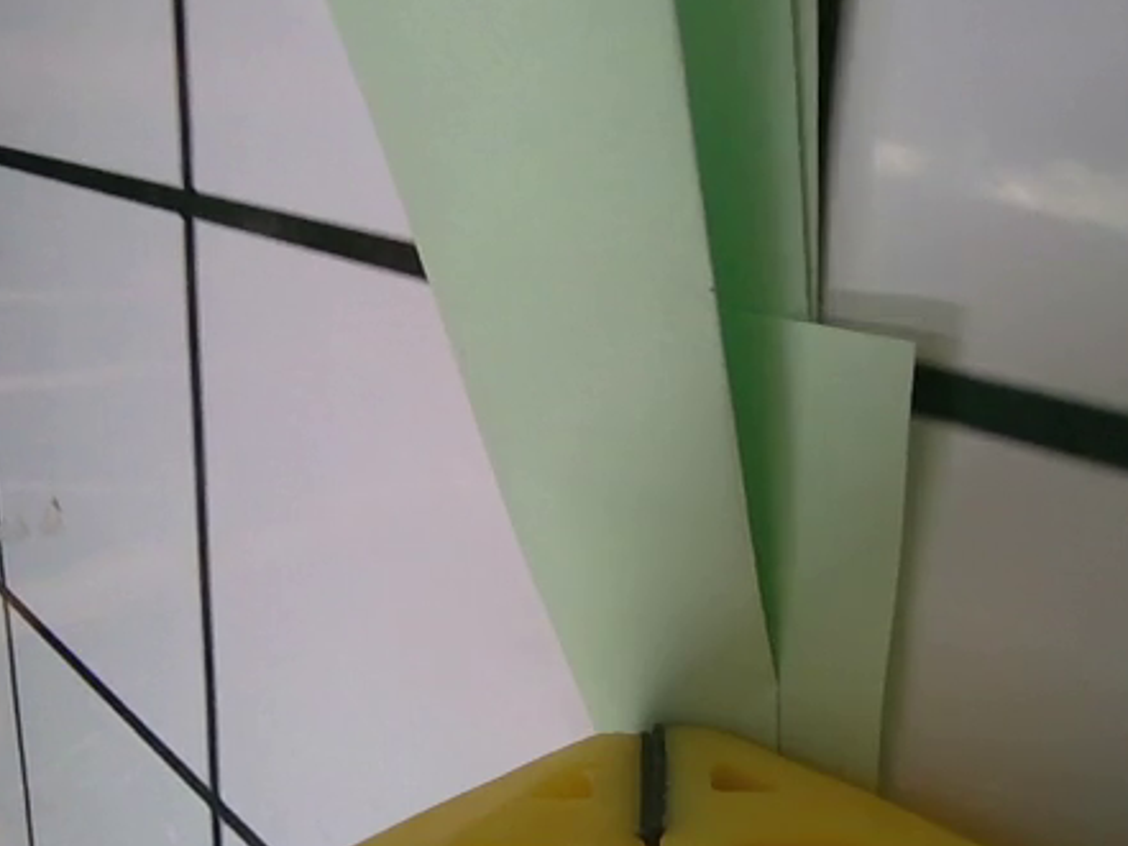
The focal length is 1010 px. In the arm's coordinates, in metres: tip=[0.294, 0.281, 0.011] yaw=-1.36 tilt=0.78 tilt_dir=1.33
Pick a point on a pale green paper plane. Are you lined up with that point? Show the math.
Pale green paper plane: pixel (558, 251)
Where the gripper would land if lowered vertically: (681, 771)
Error right in the picture ≈ -0.007 m
Error up in the picture ≈ 0.050 m
Picture right, in the arm's axes = (cos(yaw), sin(yaw)) = (cos(-1.36), sin(-1.36)) = (0.209, -0.978)
Picture up, in the arm's axes = (-sin(yaw), cos(yaw)) = (0.978, 0.209)
Move = error right * picture right + error up * picture up = -0.007 * (0.209, -0.978) + 0.050 * (0.978, 0.209) = (0.047, 0.017) m
Goal = tip + move = (0.294, 0.281) + (0.047, 0.017) = (0.341, 0.298) m
Length of the move = sqrt(0.047^2 + 0.017^2) = 0.050 m
Lined up (within 0.02 m)? 0.050 >= 0.02, so no
